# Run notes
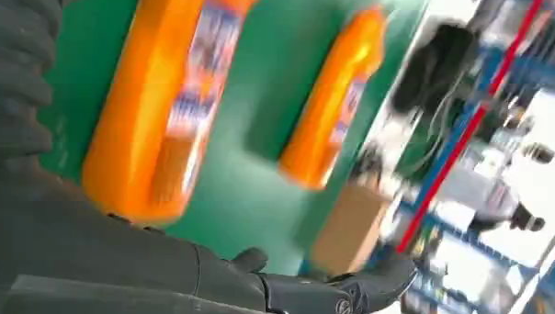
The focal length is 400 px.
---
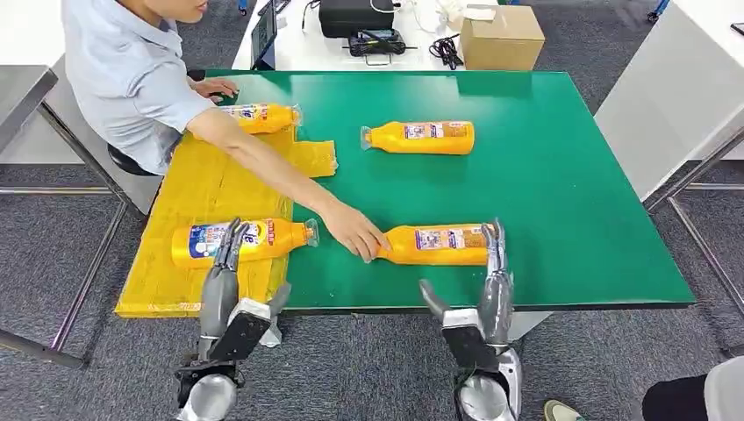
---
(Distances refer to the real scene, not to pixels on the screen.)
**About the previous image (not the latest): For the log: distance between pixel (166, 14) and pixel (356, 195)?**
767 mm

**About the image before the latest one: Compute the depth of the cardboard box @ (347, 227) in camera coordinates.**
The camera is 977 mm from the cardboard box @ (347, 227).

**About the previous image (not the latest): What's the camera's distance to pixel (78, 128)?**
Pixel (78, 128) sits about 308 mm away.

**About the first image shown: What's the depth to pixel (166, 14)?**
Estimated at 291 mm.

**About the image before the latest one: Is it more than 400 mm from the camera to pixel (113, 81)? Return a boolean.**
False

